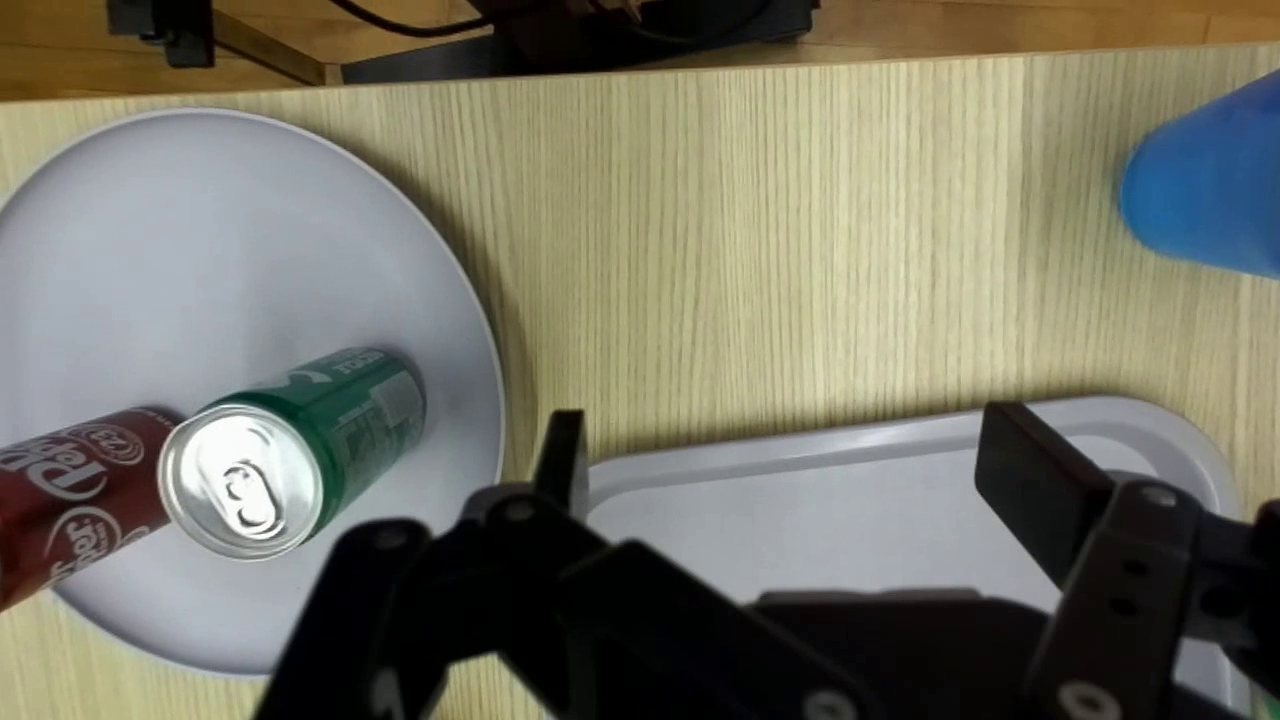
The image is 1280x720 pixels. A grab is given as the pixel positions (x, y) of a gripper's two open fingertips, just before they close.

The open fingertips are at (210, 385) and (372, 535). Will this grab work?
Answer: Yes

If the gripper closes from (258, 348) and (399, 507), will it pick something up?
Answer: Yes

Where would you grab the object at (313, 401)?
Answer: [[236, 365], [340, 550]]

